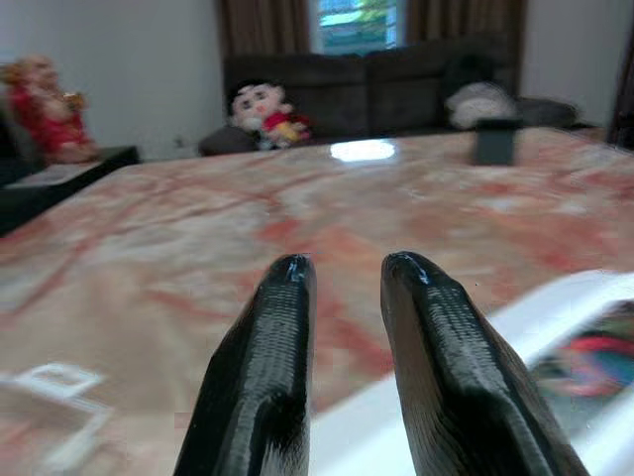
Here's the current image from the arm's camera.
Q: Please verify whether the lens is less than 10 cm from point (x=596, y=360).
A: no
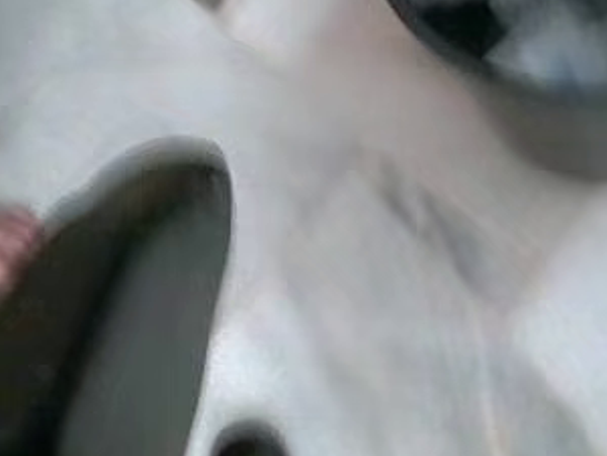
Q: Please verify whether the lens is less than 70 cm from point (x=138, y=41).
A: no
